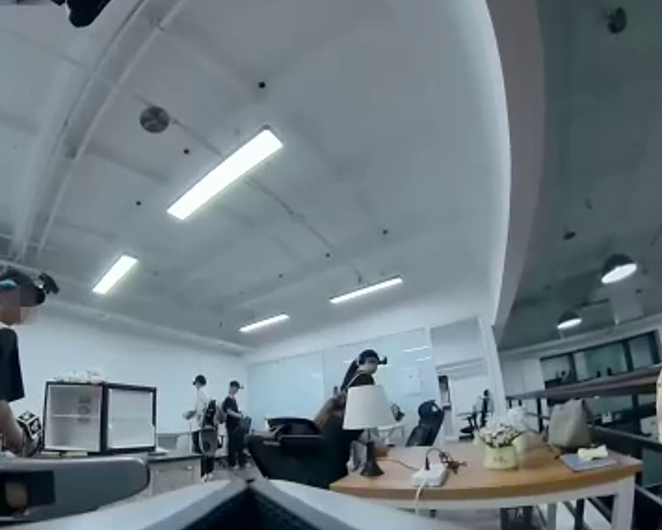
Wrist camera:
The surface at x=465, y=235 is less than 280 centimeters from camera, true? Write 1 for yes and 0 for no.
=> 0
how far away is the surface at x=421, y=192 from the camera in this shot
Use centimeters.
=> Looks like 401.1 centimeters.
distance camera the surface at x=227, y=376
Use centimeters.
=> That's 542.7 centimeters.
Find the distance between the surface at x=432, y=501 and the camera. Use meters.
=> It's roughly 0.680 meters from the lens.
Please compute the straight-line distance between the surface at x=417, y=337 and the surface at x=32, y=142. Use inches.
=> I'd say 236.0 inches.
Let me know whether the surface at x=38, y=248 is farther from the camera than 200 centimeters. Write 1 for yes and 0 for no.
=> 1
